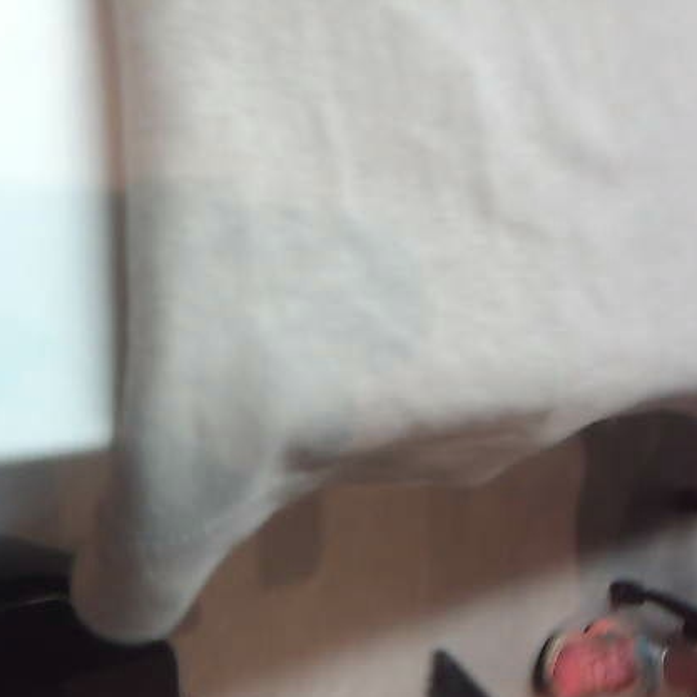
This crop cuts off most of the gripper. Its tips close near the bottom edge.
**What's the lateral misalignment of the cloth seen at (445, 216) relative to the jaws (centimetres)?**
Should be 4.6 cm to the right.

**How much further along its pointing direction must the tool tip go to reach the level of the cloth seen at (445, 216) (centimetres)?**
Approximately 7.5 cm.

